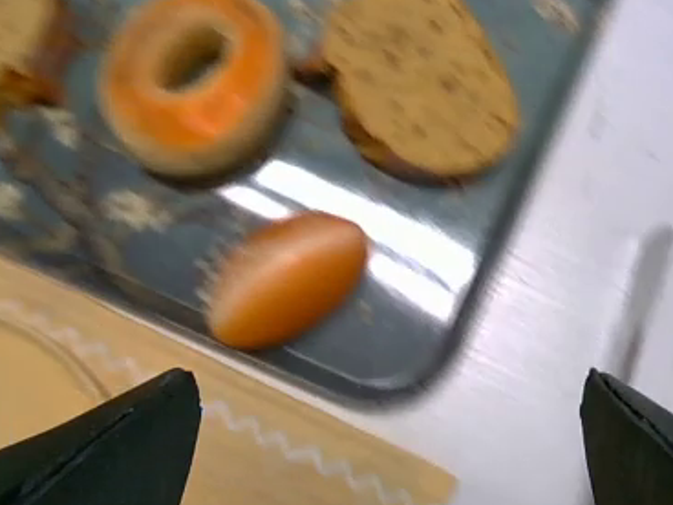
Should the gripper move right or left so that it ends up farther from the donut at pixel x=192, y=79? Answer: right
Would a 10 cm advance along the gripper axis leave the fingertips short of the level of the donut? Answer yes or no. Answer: Yes.
